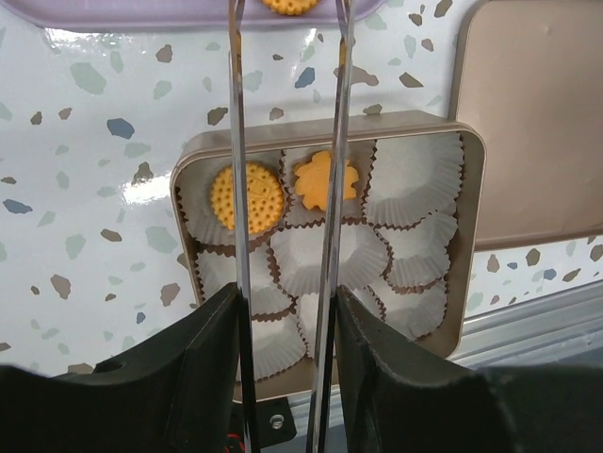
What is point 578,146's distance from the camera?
29.4cm

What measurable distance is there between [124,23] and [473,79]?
8.87 inches

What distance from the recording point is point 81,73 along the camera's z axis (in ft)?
0.694

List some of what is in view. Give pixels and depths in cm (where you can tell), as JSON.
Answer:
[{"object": "orange star cookie", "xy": [325, 181]}, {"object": "round orange cookie", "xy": [247, 198]}, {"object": "tin", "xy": [470, 236], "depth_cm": 25.2}]

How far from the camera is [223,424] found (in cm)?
10.7

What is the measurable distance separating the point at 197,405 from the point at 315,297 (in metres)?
0.213

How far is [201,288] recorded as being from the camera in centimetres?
24.7

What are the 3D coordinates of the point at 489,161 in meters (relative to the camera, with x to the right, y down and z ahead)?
(0.142, -0.053, 0.285)

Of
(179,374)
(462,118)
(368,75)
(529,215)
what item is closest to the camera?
(179,374)

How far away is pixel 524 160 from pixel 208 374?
0.967 feet

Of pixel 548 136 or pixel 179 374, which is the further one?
pixel 548 136

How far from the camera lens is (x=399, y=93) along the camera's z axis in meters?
0.251

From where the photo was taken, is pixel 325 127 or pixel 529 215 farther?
pixel 529 215

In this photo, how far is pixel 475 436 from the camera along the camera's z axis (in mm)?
33

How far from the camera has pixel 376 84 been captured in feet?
0.806

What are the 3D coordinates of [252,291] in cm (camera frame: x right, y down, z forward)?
(-4.0, 4.5, 27.0)

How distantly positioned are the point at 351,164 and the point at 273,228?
2.69 inches

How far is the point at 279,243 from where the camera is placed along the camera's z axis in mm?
260
